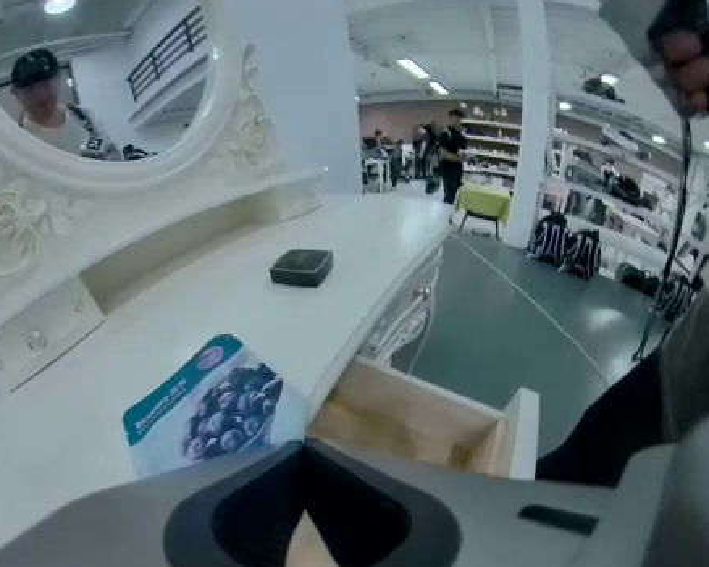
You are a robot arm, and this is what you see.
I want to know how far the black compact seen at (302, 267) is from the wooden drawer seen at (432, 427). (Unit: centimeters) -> 23.5 cm
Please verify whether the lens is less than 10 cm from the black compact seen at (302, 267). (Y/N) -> N
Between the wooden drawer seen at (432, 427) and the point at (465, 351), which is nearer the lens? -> The wooden drawer seen at (432, 427) is closest.
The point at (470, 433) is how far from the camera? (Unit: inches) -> 8.8 in.
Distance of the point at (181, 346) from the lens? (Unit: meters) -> Its depth is about 0.192 m.
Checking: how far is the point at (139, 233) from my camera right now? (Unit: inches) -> The depth is 9.7 in.
